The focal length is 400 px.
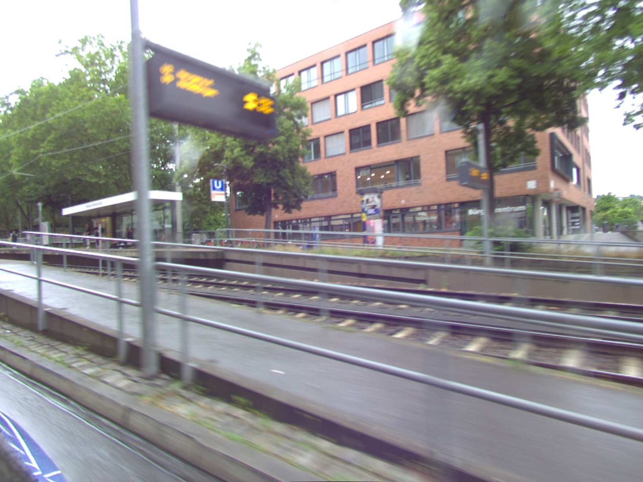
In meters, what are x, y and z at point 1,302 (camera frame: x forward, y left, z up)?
(7.10, 5.47, -1.03)

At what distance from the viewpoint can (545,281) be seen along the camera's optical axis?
31.6 ft

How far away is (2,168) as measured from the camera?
39666mm

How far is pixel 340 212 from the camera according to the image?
34.7 metres

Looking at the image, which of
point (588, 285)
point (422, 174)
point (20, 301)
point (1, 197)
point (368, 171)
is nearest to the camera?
point (20, 301)

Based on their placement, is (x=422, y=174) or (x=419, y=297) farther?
(x=422, y=174)

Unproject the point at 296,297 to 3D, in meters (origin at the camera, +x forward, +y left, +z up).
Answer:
(10.79, 0.65, -1.49)

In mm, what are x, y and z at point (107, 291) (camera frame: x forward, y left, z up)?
(7646, 3983, -911)

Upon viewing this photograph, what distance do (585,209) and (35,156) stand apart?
172 feet

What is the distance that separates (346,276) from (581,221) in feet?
115

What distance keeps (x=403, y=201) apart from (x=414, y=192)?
119 cm

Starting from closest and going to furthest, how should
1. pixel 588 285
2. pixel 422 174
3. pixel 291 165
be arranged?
pixel 588 285 → pixel 291 165 → pixel 422 174

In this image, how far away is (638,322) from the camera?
6535mm

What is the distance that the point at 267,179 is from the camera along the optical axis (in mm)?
25173

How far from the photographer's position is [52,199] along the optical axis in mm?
42619

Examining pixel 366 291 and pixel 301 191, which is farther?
pixel 301 191

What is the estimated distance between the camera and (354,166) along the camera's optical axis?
111 ft

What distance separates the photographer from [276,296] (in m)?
11.1

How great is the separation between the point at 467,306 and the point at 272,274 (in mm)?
8941

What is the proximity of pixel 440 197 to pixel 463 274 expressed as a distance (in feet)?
62.8

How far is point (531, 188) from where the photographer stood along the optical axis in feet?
82.5

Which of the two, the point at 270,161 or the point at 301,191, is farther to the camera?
the point at 301,191

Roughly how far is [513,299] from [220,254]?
12.1m
